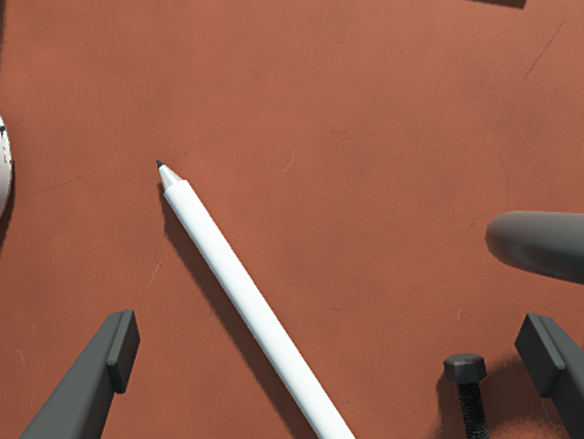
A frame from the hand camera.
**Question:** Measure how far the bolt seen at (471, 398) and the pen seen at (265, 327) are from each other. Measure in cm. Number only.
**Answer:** 6.1

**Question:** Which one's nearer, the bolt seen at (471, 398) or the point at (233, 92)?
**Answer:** bolt seen at (471, 398)

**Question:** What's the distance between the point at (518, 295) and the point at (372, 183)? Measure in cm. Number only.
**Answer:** 5.1

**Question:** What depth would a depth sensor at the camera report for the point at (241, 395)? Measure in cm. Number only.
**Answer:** 16.2

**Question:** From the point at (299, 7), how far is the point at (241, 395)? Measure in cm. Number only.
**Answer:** 12.6

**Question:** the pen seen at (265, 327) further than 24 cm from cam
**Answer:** No.

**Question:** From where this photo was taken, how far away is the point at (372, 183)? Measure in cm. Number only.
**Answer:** 15.1

